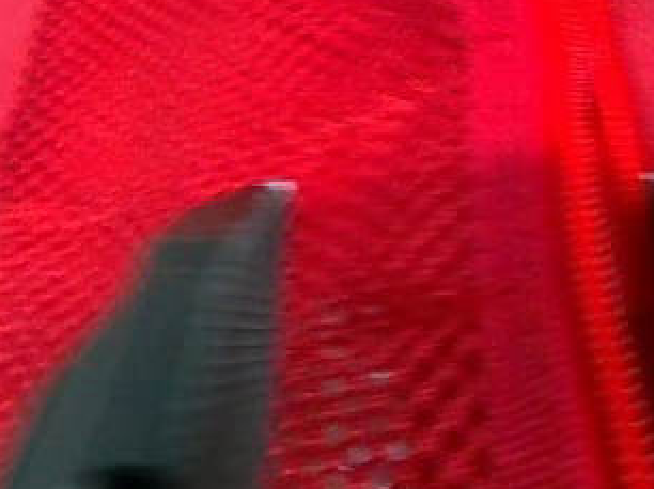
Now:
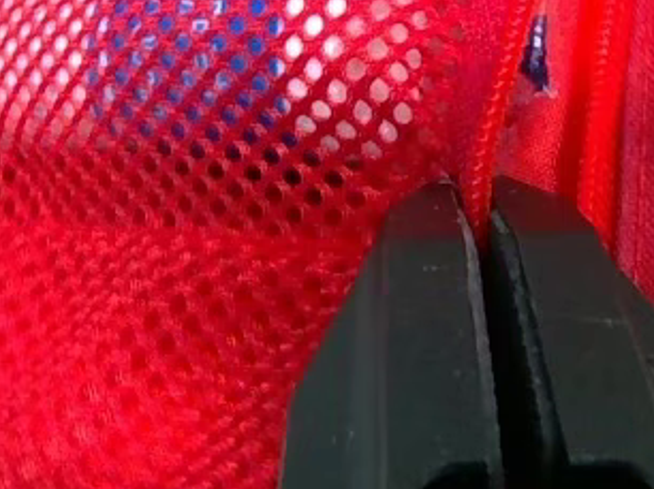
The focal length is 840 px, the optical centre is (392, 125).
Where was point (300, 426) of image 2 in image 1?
on the gripper
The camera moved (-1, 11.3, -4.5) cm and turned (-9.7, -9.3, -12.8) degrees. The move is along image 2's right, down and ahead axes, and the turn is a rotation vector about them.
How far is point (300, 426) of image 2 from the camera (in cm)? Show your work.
In image 1: it moves with the camera, so can't triangulate
Depth ~ 6.2 cm
